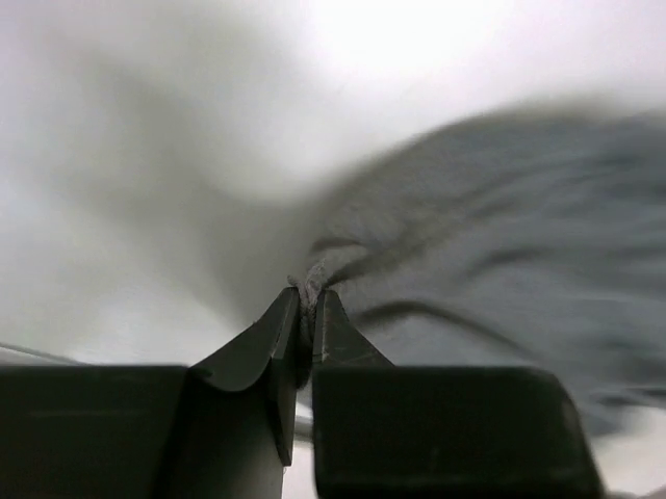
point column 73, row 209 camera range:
18.1 cm
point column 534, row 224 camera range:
21.4 cm
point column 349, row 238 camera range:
21.1 cm
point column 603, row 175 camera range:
19.8 cm
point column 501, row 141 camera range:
18.7 cm
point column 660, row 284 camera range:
23.6 cm
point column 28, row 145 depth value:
16.1 cm
